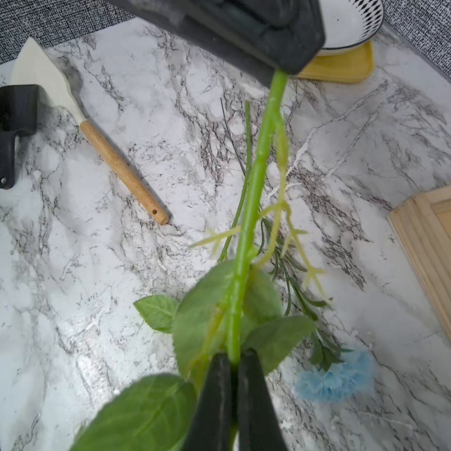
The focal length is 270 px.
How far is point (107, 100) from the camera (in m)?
0.42
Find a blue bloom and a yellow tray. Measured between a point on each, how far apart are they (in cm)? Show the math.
Blue bloom: pixel (334, 385), depth ≈ 22.3 cm
Yellow tray: pixel (350, 67), depth ≈ 42.9 cm
Difference in the image plane ≈ 36.5 cm
Depth difference = 42.9 - 22.3 = 20.6 cm
Straight-line distance = √(difference in the image plane² + depth difference²) = √(36.5² + 20.6²) = 41.9 cm
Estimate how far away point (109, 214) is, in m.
0.34
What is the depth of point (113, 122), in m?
0.40
